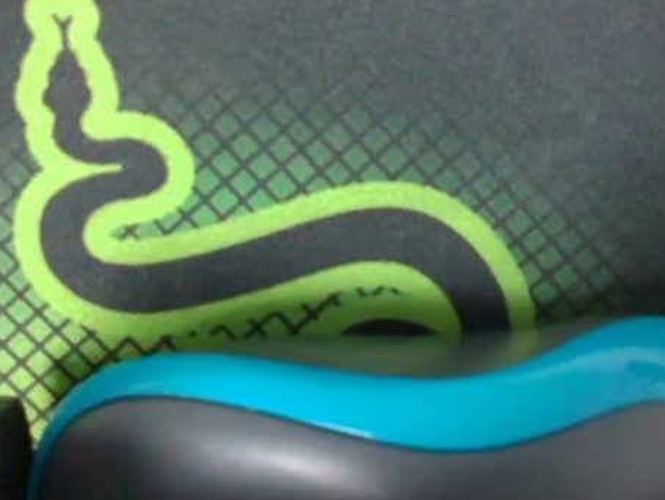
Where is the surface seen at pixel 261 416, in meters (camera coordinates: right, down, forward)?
(-0.008, 0.019, 0.101)

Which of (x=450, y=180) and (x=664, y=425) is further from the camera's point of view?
(x=450, y=180)

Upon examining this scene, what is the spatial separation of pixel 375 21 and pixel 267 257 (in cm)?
3.6

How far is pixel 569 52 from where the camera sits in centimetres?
12.1

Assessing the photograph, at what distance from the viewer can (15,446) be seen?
0.115 metres

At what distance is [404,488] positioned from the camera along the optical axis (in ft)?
0.320

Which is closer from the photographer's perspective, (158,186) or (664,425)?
(664,425)

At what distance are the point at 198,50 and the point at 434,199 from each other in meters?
0.038

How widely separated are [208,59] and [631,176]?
0.061 meters

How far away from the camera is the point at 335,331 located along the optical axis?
13.1cm

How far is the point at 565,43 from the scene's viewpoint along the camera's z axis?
0.395 ft

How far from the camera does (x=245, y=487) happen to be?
0.326ft

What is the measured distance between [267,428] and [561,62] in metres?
0.063

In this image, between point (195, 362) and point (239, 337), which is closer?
point (195, 362)

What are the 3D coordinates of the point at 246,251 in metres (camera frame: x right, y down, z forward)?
(-0.012, 0.000, 0.128)

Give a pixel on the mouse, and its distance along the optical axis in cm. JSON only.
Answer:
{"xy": [409, 465], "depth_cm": 9.8}

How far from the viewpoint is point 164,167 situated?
0.126 m

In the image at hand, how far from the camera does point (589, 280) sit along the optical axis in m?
0.128
